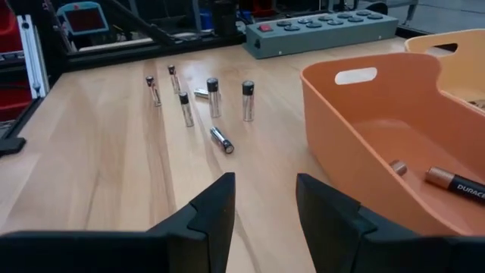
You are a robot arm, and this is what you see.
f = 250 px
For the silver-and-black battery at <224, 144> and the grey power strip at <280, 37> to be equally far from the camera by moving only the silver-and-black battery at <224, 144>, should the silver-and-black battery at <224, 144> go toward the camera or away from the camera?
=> away from the camera
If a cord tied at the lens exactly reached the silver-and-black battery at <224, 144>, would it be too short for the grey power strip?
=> yes
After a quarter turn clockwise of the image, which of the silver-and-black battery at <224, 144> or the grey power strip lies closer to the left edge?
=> the silver-and-black battery
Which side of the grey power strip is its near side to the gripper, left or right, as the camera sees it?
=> left
